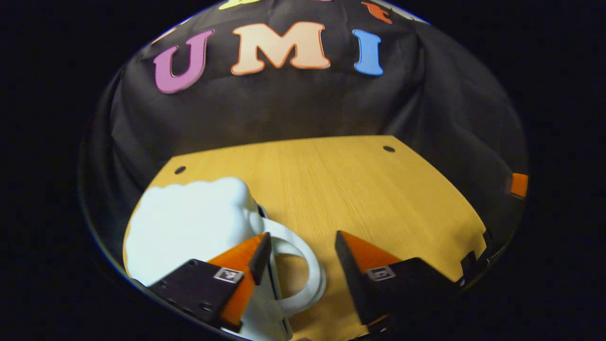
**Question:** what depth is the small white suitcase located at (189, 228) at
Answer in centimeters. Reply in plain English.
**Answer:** From where the picture was taken, the small white suitcase located at (189, 228) is about 12.0 centimeters away.

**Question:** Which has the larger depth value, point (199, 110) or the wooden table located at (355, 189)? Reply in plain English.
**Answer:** Checking point (199, 110) against the wooden table located at (355, 189), the farther from the camera turns out to be point (199, 110).

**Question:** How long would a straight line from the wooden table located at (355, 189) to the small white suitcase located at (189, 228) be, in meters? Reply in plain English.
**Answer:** As the crow flies, the wooden table located at (355, 189) to the small white suitcase located at (189, 228) is 0.340 meters.

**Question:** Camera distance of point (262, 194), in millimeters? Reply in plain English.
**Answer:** In camera coordinates, point (262, 194) has a depth of 346 millimeters.

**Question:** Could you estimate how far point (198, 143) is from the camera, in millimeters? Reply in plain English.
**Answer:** Measured from the camera, point (198, 143) is 497 millimeters away.

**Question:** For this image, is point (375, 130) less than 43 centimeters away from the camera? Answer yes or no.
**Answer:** No.

